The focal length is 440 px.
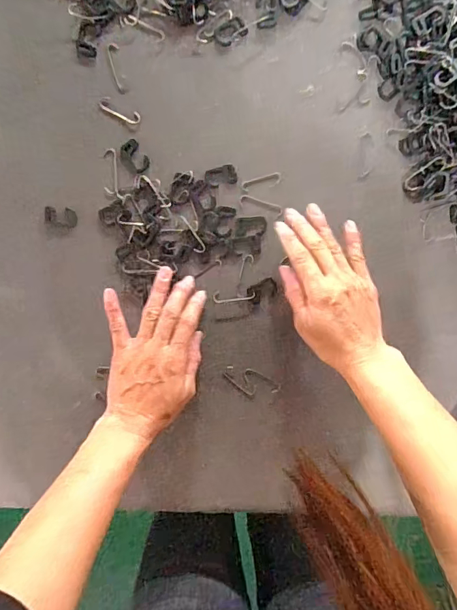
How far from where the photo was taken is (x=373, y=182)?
43.5cm

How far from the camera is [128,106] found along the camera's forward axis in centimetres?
42.0

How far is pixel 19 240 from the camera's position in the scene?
42.4 centimetres

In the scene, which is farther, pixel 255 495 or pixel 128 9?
pixel 255 495

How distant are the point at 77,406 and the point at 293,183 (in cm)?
31.0

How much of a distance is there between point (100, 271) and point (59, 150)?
122 millimetres

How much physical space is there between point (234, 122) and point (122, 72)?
11.6 centimetres

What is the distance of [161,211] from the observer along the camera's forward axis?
1.407 feet

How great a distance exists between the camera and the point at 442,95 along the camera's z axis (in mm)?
407

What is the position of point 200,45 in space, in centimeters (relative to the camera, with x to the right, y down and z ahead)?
(-2.6, -24.4, 41.3)

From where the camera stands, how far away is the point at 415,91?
0.421m

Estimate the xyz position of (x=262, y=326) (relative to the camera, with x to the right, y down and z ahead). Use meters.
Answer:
(0.034, 0.022, 0.448)

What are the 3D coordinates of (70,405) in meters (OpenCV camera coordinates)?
(-0.159, 0.101, 0.442)

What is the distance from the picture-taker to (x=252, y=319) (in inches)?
17.60

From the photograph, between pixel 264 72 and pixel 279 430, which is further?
pixel 279 430

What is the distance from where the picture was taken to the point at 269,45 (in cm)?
41.7

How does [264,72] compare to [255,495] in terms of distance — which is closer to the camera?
[264,72]

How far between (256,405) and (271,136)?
27.0cm

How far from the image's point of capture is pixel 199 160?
0.424 m

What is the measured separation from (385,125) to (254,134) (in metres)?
0.128

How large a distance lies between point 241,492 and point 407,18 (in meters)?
0.497
